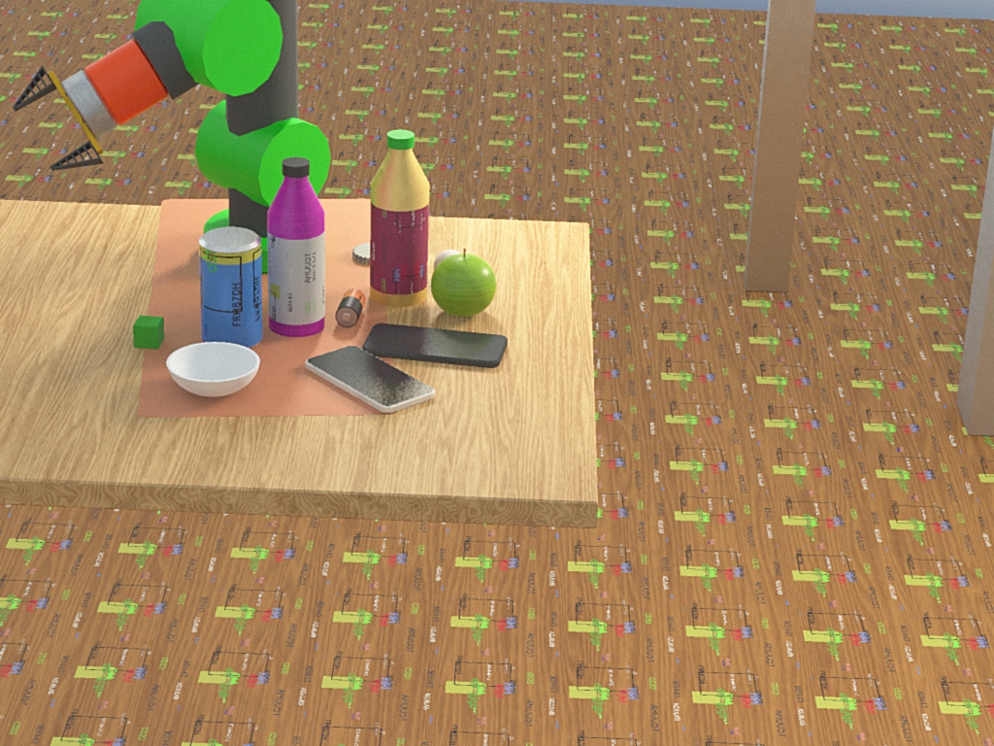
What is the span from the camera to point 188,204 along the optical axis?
2.810 meters

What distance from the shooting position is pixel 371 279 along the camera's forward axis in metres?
2.555

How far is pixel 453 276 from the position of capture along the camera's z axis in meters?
2.490

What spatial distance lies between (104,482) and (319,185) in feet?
1.960

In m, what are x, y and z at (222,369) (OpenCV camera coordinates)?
(-0.289, -0.004, 2.369)

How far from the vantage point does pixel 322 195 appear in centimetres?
544.5

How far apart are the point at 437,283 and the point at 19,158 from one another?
332.7 cm

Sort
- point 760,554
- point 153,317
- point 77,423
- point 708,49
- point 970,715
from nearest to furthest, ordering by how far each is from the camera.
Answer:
1. point 77,423
2. point 153,317
3. point 970,715
4. point 760,554
5. point 708,49

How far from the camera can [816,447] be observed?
14.210ft

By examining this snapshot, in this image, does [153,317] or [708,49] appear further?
[708,49]

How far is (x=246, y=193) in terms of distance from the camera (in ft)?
8.540

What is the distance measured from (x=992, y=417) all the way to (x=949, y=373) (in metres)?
0.291

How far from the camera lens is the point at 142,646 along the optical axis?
11.879 feet

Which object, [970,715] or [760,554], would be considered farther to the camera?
[760,554]

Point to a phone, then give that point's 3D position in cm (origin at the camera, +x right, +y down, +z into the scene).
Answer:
[436, 345], at (-6.6, -3.0, 243.9)

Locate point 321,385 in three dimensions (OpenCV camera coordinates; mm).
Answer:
(-184, 13, 2360)

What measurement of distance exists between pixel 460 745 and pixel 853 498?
1.084 meters

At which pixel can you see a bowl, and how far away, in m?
[213, 368], 2.370 m

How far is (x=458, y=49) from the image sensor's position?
257.38 inches
